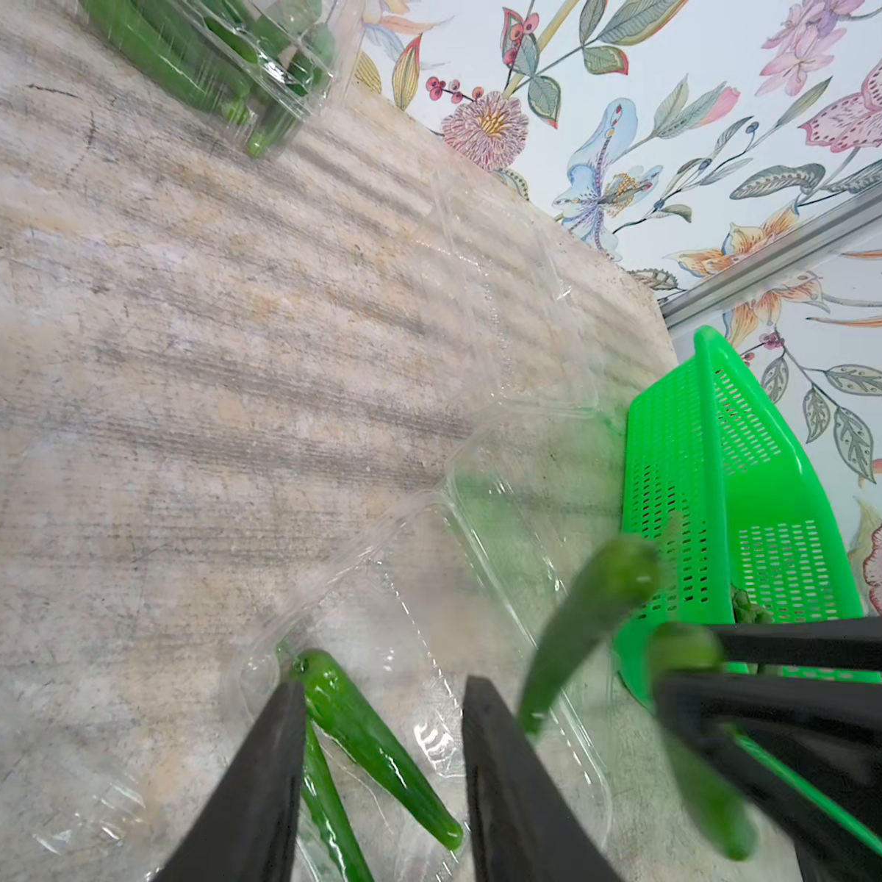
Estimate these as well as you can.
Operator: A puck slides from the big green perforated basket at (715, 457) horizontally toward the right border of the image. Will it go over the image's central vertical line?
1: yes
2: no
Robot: 2
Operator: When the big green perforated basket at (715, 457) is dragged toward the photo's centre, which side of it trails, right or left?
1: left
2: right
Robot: 2
